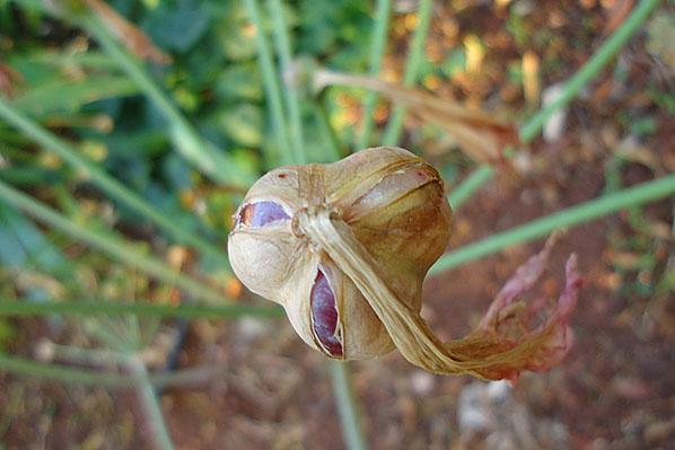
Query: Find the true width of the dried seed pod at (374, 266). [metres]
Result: Around 0.024 m
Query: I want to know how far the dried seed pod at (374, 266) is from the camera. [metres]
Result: Around 0.143 m
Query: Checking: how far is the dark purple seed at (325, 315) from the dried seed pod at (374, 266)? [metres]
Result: Around 0.009 m
